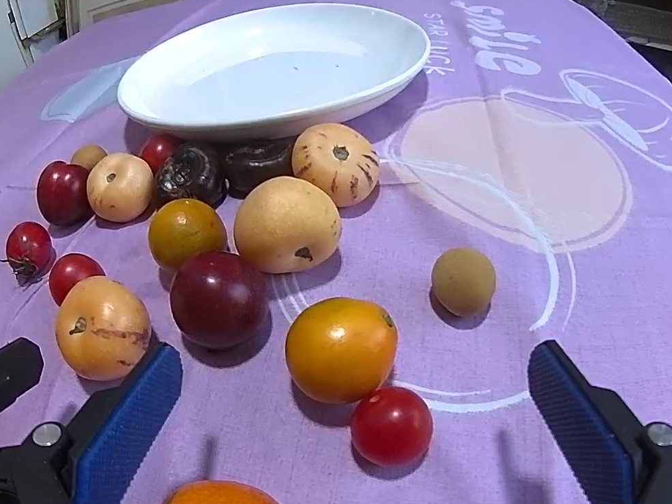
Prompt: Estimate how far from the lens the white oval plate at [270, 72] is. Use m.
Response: 0.345 m.

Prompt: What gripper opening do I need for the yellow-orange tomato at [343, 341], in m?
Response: 0.038 m.

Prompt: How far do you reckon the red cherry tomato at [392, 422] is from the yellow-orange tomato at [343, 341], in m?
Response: 0.031 m.

